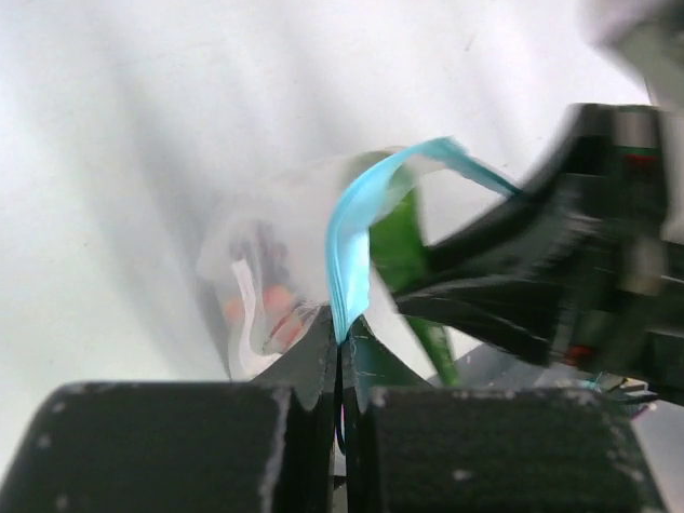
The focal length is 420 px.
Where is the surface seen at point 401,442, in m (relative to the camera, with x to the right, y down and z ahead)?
(0.004, 0.014, 0.031)

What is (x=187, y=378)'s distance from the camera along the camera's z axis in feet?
1.143

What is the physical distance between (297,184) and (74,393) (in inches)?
14.13

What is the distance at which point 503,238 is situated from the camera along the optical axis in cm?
18.3

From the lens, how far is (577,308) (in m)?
0.159

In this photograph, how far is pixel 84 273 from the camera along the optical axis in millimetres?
324

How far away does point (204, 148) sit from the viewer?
359 millimetres

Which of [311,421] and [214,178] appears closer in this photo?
[311,421]

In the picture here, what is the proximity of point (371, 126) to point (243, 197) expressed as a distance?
0.145 metres

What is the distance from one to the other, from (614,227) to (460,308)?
0.082m

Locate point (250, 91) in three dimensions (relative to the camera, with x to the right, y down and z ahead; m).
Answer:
(-0.082, -0.148, 0.374)

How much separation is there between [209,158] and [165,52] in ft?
0.305

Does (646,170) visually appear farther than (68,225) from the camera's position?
No

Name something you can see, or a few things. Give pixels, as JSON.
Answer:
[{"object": "light blue zip strip", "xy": [352, 229]}]

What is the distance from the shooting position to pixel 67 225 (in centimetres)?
32.1

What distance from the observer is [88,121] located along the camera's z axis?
12.88 inches

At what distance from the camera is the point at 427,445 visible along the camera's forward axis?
0.100ft

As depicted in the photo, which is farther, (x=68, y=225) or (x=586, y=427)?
(x=68, y=225)
